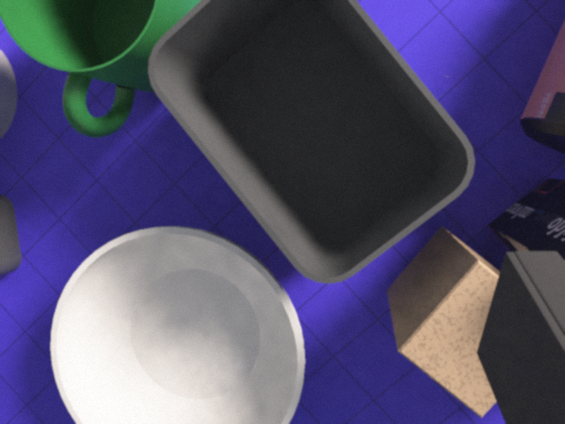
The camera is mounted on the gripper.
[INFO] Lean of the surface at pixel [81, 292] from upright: 20°
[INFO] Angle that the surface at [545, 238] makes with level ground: 90°
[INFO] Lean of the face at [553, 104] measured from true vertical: 28°
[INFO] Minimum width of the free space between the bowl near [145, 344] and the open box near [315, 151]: 2cm
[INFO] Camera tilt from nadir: 10°
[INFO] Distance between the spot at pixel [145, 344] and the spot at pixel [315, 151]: 15cm
